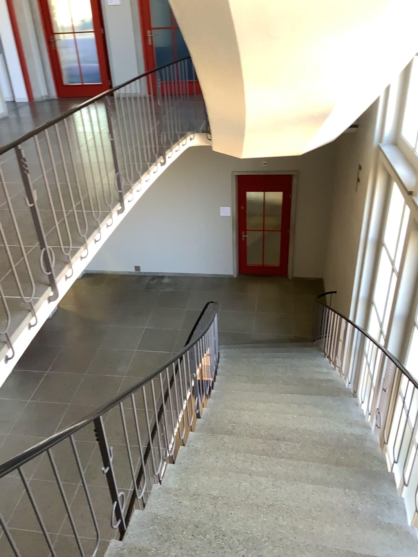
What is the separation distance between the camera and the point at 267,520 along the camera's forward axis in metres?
2.71

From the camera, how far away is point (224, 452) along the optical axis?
11.8 feet

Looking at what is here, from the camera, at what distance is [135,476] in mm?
2684

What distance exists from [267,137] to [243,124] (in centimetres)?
54

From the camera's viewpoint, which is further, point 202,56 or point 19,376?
point 202,56

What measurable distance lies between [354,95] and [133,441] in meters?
3.05

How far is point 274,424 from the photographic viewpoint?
4.24 meters

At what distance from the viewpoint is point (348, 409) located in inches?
189

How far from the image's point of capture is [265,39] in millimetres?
2693

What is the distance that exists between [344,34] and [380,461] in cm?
304

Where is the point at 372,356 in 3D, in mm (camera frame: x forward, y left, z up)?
(4352, -1544, -794)

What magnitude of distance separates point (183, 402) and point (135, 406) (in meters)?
1.14

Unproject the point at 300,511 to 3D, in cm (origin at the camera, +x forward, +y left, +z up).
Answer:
(282, -56, -146)

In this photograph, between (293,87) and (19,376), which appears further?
(293,87)

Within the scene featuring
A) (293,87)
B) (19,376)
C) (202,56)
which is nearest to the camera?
(19,376)

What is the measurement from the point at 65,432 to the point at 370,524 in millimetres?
1980

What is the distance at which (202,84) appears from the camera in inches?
146

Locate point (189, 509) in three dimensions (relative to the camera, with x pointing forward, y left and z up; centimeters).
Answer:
(278, 11, -142)

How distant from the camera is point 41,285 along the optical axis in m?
2.85

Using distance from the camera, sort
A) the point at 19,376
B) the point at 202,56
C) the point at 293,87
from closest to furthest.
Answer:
the point at 19,376
the point at 202,56
the point at 293,87

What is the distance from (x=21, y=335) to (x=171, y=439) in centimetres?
155

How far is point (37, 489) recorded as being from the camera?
5.59 feet
